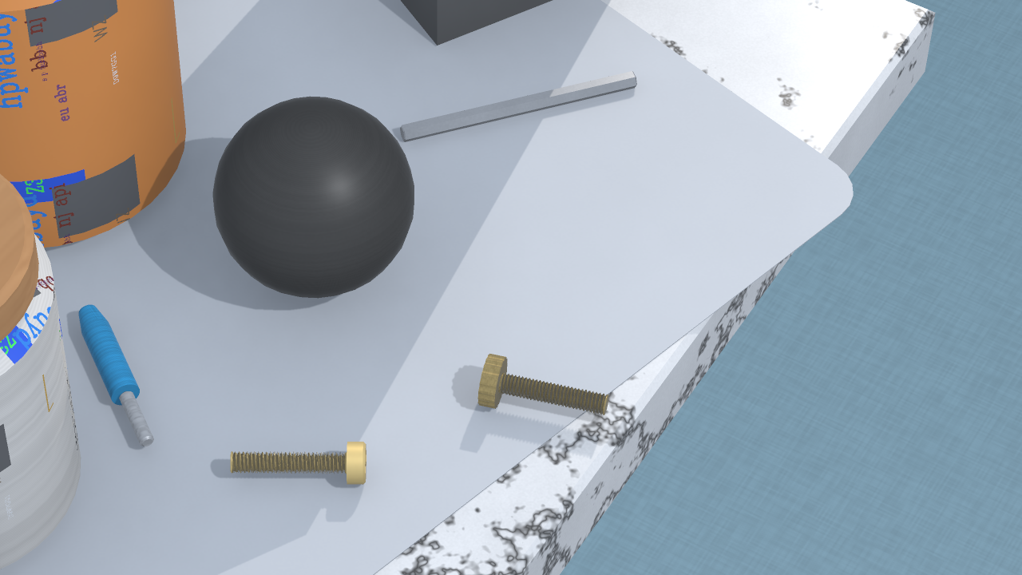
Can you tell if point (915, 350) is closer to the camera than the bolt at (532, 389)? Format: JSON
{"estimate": false}
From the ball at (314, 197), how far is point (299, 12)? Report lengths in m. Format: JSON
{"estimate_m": 0.133}
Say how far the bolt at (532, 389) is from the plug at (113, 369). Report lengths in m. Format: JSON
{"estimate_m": 0.114}
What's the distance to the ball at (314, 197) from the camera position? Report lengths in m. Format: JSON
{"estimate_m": 0.766}
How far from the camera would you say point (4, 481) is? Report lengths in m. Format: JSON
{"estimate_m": 0.713}
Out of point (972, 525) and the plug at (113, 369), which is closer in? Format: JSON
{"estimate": "plug at (113, 369)"}
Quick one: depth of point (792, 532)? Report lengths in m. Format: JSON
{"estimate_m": 1.846}
